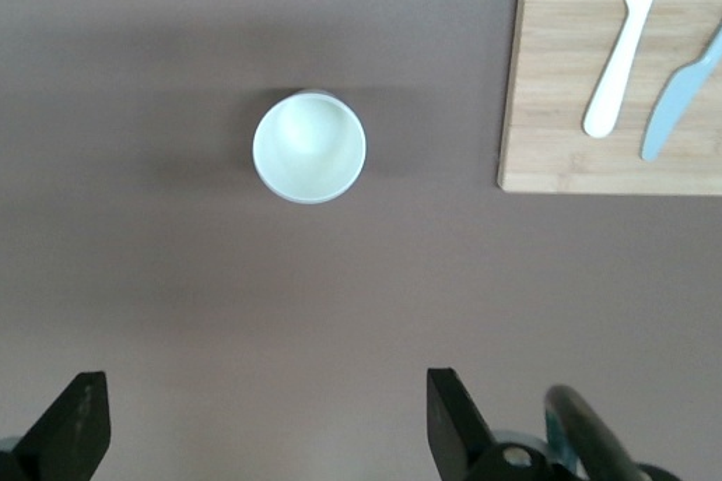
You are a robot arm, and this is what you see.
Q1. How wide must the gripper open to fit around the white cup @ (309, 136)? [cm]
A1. Maybe 8 cm.

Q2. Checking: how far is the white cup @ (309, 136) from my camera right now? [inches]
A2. 15 in, roughly.

